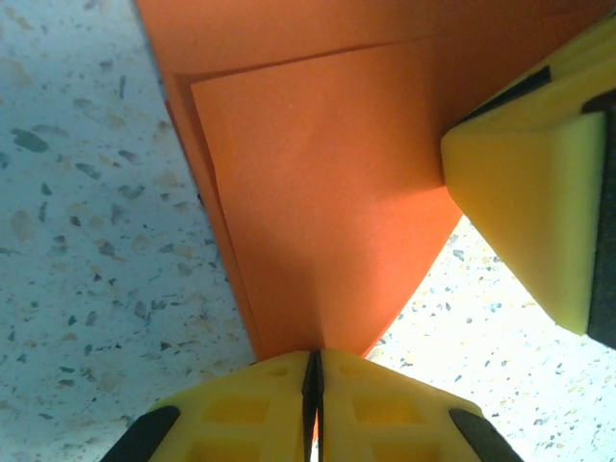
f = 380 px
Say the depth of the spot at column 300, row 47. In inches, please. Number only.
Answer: 2.7
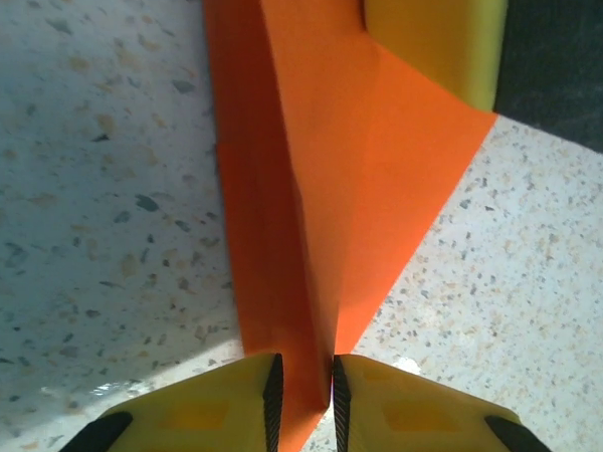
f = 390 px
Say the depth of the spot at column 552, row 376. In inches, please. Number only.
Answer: 7.2
